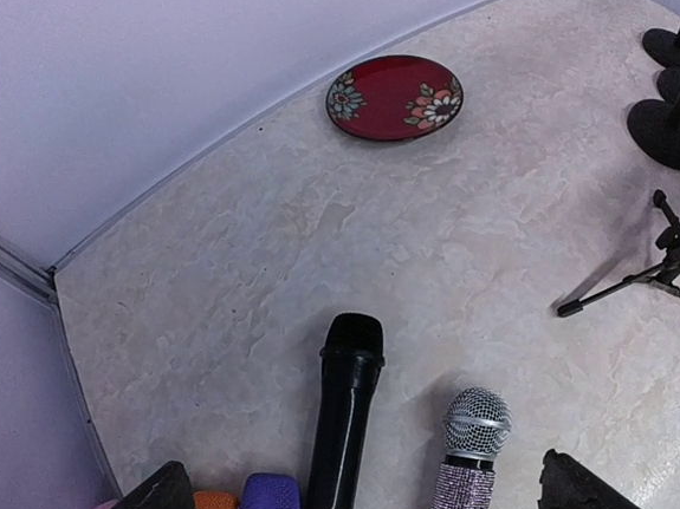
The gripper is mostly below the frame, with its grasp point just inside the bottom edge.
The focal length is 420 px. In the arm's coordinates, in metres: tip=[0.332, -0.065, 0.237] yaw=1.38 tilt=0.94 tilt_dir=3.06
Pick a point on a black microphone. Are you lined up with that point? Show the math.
Black microphone: at (354, 361)
Going straight down, the gripper lands at: (412, 478)
Error right in the image: about -0.035 m
Error up in the image: about 0.085 m
Image right, in the arm's axes = (cos(yaw), sin(yaw)) = (cos(1.38), sin(1.38)) = (0.190, 0.982)
Image up, in the arm's axes = (-sin(yaw), cos(yaw)) = (-0.982, 0.190)
Move = error right * image right + error up * image up = -0.035 * (0.190, 0.982) + 0.085 * (-0.982, 0.190) = (-0.090, -0.018) m
New position = tip + move = (0.332, -0.065) + (-0.090, -0.018) = (0.242, -0.083) m
Distance to move = sqrt((-0.090)^2 + (-0.018)^2) = 0.092 m
Lined up (within 0.02 m)? 0.092 >= 0.02, so no
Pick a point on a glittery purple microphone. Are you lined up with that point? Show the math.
Glittery purple microphone: at (477, 419)
Going straight down, the gripper lands at: (412, 478)
Error right in the image: about 0.048 m
Error up in the image: about 0.037 m
Image right, in the arm's axes = (cos(yaw), sin(yaw)) = (cos(1.38), sin(1.38)) = (0.190, 0.982)
Image up, in the arm's axes = (-sin(yaw), cos(yaw)) = (-0.982, 0.190)
Move = error right * image right + error up * image up = 0.048 * (0.190, 0.982) + 0.037 * (-0.982, 0.190) = (-0.027, 0.054) m
New position = tip + move = (0.332, -0.065) + (-0.027, 0.054) = (0.305, -0.011) m
Distance to move = sqrt((-0.027)^2 + 0.054^2) = 0.060 m
Lined up (within 0.02 m)? 0.060 >= 0.02, so no
